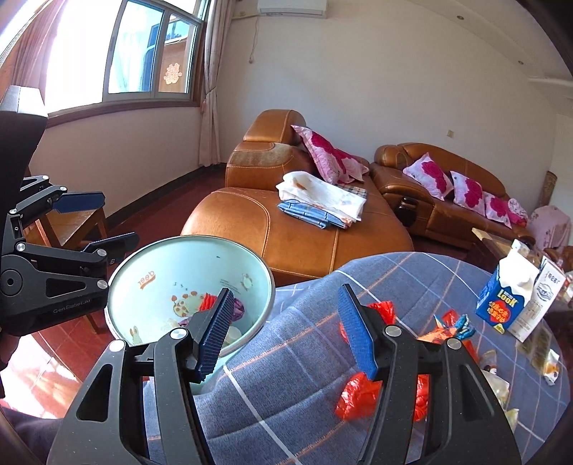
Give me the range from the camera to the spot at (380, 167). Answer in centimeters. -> About 203.6cm from the camera.
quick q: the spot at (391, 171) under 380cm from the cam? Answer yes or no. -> yes
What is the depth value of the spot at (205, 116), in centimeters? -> 213.7cm or so.
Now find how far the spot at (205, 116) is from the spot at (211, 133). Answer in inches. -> About 9.0in apart.
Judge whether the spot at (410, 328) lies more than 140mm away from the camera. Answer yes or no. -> yes
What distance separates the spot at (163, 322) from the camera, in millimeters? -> 325mm, roughly.
